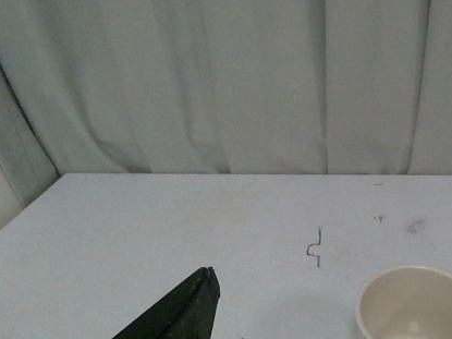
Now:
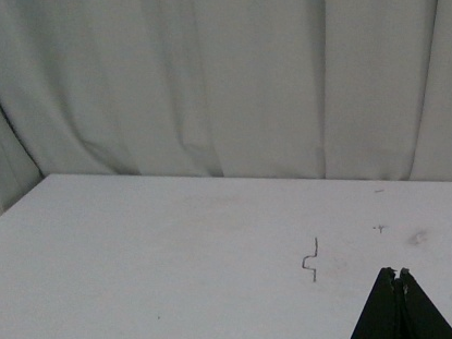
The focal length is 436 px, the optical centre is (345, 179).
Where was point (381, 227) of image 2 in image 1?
[381, 217]
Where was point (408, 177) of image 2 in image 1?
[407, 171]
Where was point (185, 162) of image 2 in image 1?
[194, 160]
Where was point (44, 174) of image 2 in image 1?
[60, 174]
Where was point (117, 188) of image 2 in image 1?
[129, 185]
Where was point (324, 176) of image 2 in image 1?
[326, 171]
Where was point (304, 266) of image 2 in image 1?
[308, 253]
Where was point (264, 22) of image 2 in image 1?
[268, 25]
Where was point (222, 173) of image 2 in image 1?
[230, 170]
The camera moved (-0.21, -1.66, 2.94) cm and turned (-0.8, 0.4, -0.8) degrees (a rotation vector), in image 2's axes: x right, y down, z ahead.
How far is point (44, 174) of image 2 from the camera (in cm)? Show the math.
Match in image 1: (60, 174)
Lens distortion: too large to triangulate
Estimated depth ≈ 61.6 cm
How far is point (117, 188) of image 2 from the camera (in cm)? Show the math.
Match in image 1: (129, 185)
Lens distortion: small
Corrected for the turn = (129, 185) rotated by (0.8, -0.4, 0.8) degrees = (125, 176)
Shift in y = 176 - 188 = -12 px
Pixels from centre = 176 - 179 = -3 px
Depth = (focal length · move down - pixels from centre · move ahead) / shift = (436 · (-1.66) - (-3) · 2.94) / (-12) = (-723.76 - (-8.82)) / (-12) = -714.94 / (-12) = 59.6 cm
